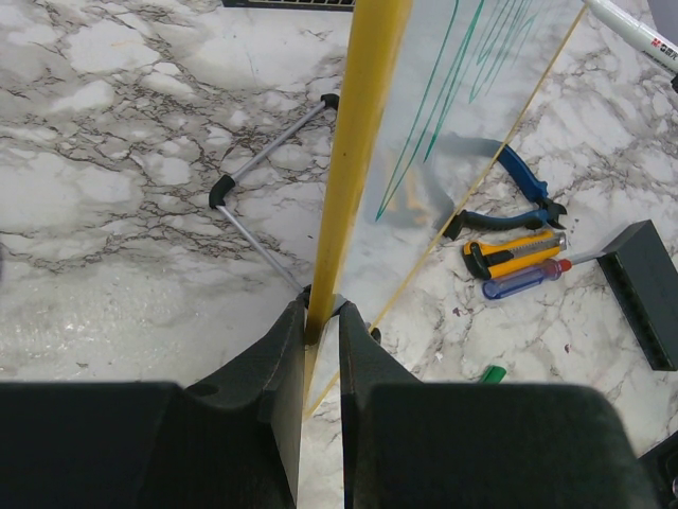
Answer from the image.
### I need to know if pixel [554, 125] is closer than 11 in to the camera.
Nope.

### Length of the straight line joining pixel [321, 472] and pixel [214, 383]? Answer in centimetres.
Roughly 25.6 cm.

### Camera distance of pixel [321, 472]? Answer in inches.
Roughly 11.7 in.

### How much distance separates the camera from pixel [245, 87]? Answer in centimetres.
Roughly 33.4 cm.

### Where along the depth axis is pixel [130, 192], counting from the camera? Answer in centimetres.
Roughly 28.0 cm.

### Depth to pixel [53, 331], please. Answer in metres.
Roughly 0.245 m.

